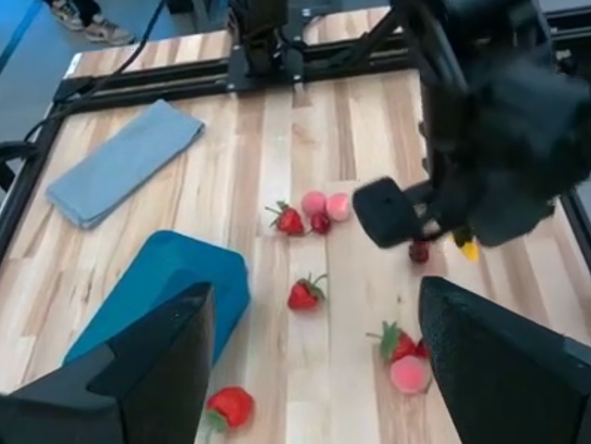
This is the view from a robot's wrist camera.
Query: Depth estimate for the point at [116, 111], please. Measure in centimetres. Digits only.
Result: 80.5
Query: Depth estimate for the point at [148, 66], please. Measure in centimetres. Digits only.
Result: 86.6
Query: Depth estimate for the point at [168, 179], please. Measure in centimetres. Digits only.
Result: 69.2
Query: Depth estimate for the point at [410, 139], please. Measure in centimetres. Digits only.
Result: 66.9
